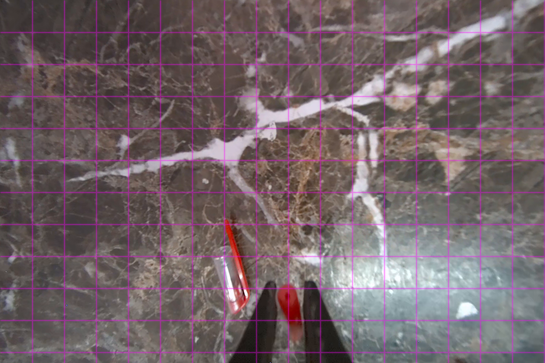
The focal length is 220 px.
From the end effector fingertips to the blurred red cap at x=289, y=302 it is 1.4 inches.
